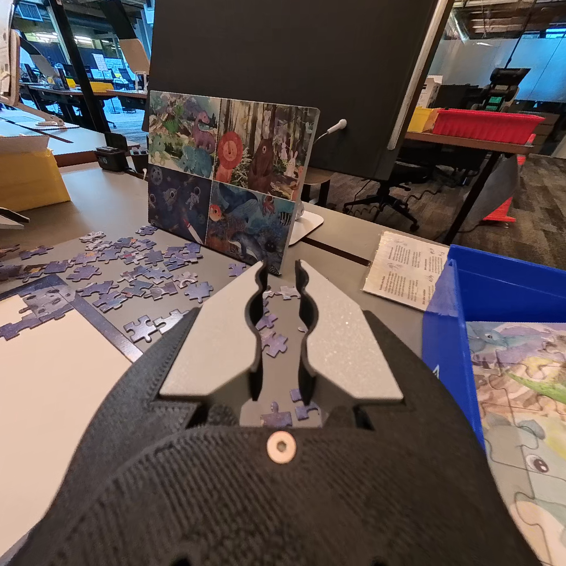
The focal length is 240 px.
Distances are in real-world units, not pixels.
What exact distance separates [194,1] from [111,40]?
7388 millimetres

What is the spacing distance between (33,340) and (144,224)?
0.912ft

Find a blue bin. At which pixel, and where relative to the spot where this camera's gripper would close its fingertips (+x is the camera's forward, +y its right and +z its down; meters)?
[490, 291], offset (0.117, 0.236, 0.024)

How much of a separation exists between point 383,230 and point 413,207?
2427mm

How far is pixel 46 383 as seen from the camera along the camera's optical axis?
222 mm

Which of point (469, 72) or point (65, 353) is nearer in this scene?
point (65, 353)

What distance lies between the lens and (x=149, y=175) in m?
0.434

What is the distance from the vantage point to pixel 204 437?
51 millimetres

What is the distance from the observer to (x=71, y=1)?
431.6cm

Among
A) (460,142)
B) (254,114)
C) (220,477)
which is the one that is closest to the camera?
(220,477)

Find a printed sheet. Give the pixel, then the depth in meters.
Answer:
[407, 275], 0.386 meters

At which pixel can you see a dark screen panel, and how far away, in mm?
[291, 76], 319 mm

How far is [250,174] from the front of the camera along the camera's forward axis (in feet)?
1.135

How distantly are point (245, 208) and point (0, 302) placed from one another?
0.332m

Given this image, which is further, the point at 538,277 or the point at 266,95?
the point at 266,95

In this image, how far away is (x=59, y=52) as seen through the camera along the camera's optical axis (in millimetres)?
4523

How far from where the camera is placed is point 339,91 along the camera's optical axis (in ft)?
0.981

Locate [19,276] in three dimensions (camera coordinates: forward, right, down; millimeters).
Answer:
(334, -371, -10)

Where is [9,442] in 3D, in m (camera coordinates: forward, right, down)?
(0.186, -0.214, 0.125)

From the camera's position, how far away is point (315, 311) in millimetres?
94
